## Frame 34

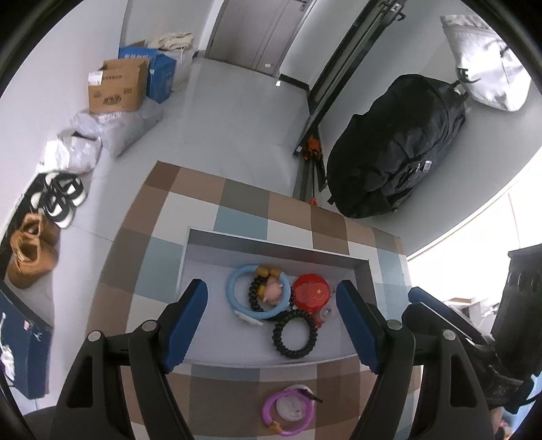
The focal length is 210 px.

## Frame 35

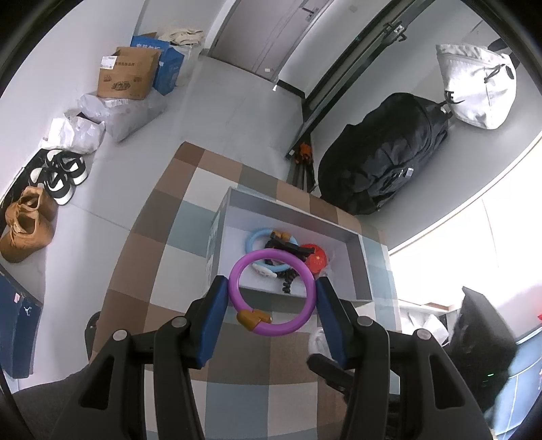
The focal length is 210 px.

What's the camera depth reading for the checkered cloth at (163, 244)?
The estimated depth of the checkered cloth at (163, 244) from the camera is 7.5 inches.

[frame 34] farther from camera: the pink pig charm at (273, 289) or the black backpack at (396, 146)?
Ranking the pink pig charm at (273, 289) and the black backpack at (396, 146) by depth, the farther comes out as the black backpack.

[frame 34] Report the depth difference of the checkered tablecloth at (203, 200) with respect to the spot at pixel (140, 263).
Relative to the spot at pixel (140, 263), the checkered tablecloth at (203, 200) is further back by 2.6 inches.

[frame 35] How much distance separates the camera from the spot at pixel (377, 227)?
The distance between the lens and the spot at pixel (377, 227) is 22.5 inches.

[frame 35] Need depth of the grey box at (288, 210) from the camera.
The grey box at (288, 210) sits 8.7 inches from the camera.

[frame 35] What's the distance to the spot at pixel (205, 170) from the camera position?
The distance between the lens and the spot at pixel (205, 170) is 10.6 inches.

